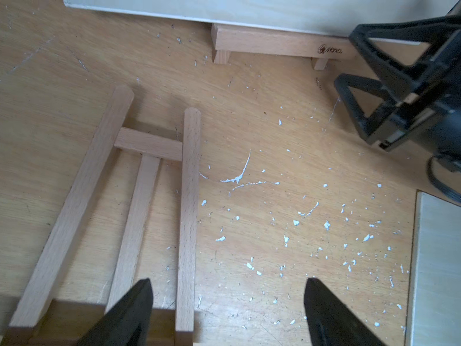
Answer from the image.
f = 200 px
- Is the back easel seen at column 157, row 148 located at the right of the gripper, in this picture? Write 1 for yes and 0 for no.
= 0
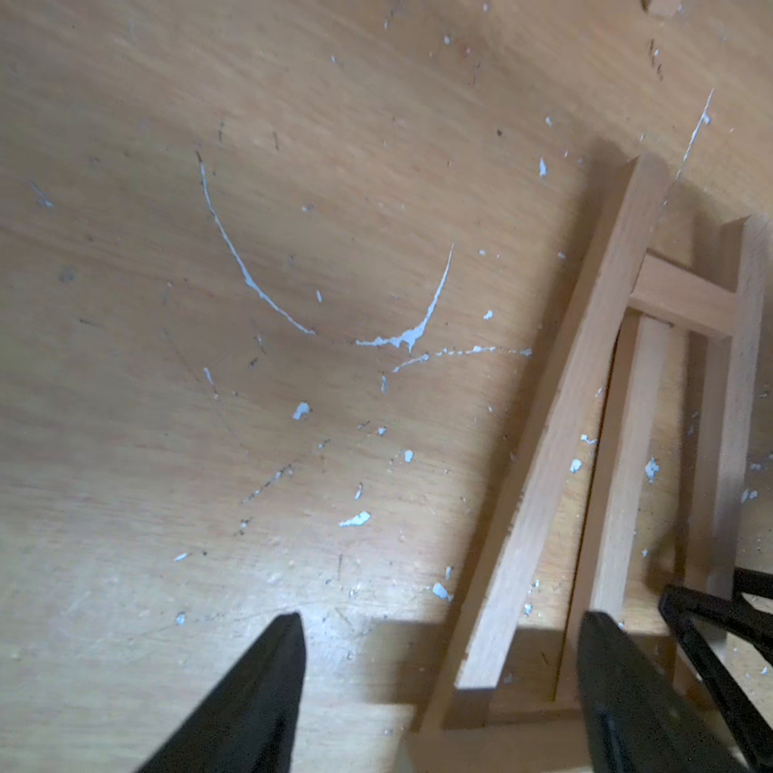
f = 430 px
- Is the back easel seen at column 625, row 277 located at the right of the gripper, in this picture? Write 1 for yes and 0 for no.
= 1
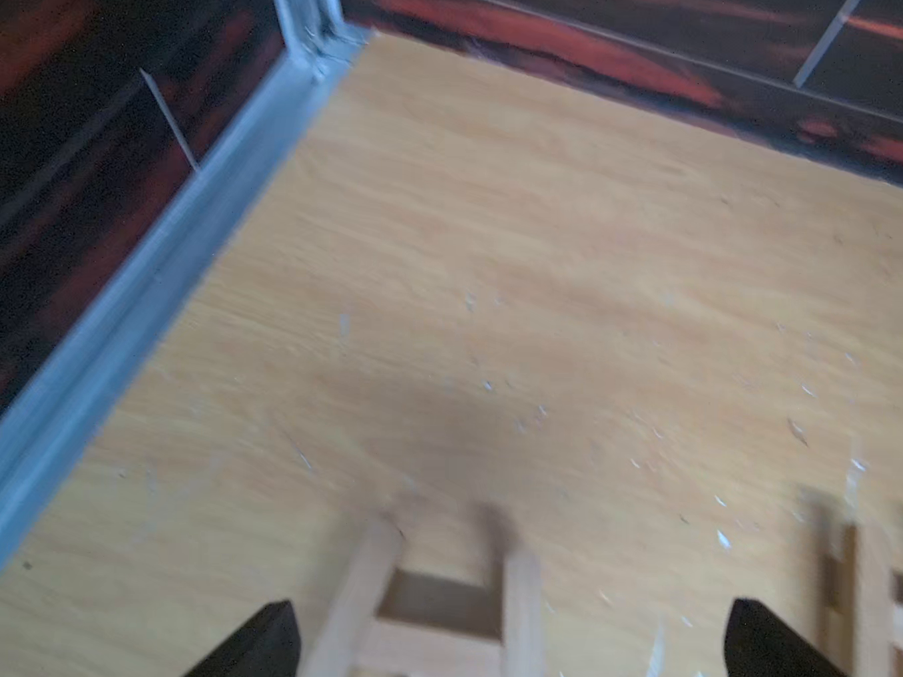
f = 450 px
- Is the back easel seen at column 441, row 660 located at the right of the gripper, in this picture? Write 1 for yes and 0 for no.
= 0
